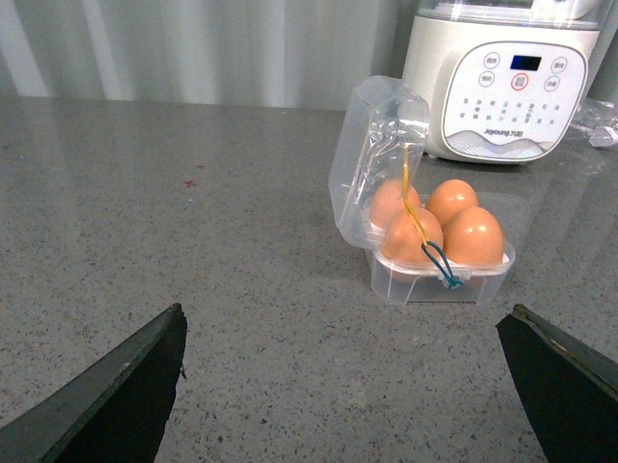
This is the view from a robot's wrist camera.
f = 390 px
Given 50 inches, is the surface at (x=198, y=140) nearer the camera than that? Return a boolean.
True
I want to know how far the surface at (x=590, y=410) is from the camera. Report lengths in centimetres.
7.4 centimetres.
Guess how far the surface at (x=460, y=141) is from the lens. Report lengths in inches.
18.4 inches.
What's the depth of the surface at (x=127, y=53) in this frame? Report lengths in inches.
26.7 inches.
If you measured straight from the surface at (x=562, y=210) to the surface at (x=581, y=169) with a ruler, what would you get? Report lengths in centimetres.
15.9 centimetres.
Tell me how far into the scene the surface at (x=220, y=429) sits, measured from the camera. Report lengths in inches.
7.3 inches.
